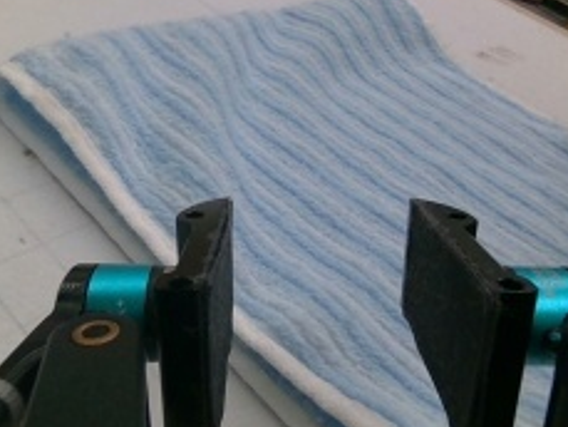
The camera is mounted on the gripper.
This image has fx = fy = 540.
### Which is closer to where the photo was taken from, point column 23, row 68 or point column 13, row 259?
Point column 13, row 259.

### Which is closer to where the photo was taken from, point column 497, row 346 or point column 65, row 261?
Point column 497, row 346.

### Which is closer to where the photo was taken from, point column 420, row 33 or point column 261, row 122?
Point column 261, row 122.

### Find the real distance, not the image one, between point column 559, row 105 and point column 420, row 33.
Approx. 11 centimeters.

